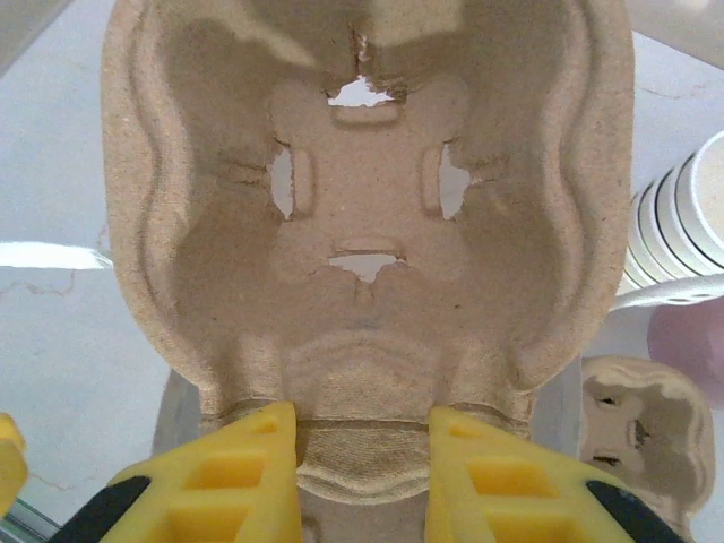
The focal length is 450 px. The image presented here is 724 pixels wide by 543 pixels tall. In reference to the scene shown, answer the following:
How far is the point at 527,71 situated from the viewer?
3.75 inches

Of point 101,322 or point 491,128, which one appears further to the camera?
point 101,322

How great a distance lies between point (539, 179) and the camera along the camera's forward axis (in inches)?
3.59

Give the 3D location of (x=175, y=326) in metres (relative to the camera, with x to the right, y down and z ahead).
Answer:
(-0.038, 0.011, 0.092)

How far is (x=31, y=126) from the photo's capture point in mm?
445

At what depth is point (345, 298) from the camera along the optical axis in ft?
0.356

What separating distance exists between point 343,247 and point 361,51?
5.0 cm

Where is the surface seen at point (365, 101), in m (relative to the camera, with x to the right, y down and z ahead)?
(0.002, -0.046, 0.120)

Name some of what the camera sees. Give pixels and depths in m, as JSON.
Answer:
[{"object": "brown pulp cup carrier", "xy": [362, 215], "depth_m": 0.122}]

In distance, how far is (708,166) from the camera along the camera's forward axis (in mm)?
241

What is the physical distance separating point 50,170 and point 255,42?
0.435 meters

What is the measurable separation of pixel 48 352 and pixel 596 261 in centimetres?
44.5

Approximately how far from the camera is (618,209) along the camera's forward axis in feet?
0.277

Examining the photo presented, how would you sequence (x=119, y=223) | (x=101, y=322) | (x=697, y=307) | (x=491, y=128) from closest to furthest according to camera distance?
(x=119, y=223)
(x=491, y=128)
(x=697, y=307)
(x=101, y=322)

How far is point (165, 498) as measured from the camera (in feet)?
0.193

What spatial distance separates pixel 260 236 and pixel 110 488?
6.8 cm

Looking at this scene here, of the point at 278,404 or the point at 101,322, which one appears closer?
the point at 278,404

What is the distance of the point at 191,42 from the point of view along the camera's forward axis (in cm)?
9.2
